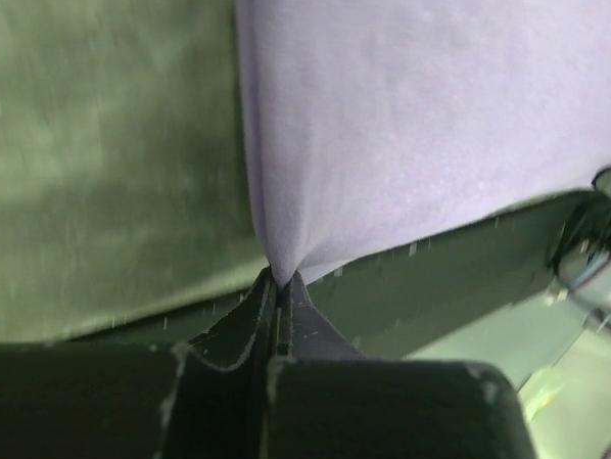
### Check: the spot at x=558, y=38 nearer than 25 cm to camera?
Yes

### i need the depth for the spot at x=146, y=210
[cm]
Close to 13 cm.

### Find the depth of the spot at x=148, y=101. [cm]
Close to 11 cm.

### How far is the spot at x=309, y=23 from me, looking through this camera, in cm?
About 11 cm from the camera.

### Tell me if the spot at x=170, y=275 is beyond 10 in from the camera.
No

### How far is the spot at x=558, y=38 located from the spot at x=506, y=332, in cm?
Looks like 35 cm.

